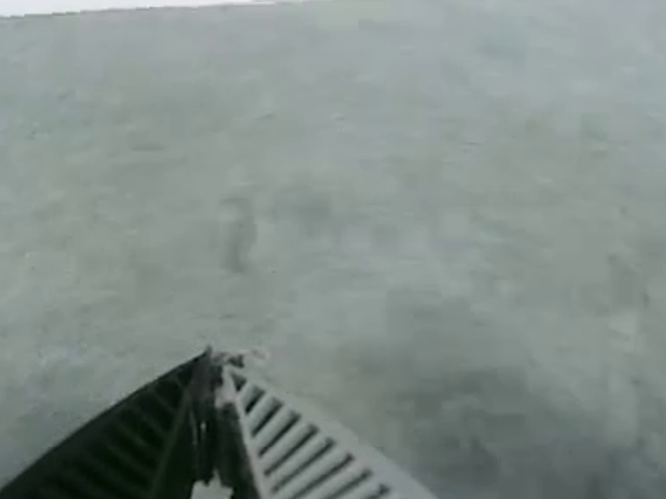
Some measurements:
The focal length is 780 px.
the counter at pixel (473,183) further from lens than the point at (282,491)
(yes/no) yes
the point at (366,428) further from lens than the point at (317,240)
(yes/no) no
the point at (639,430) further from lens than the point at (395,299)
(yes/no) no
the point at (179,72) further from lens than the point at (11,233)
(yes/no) yes
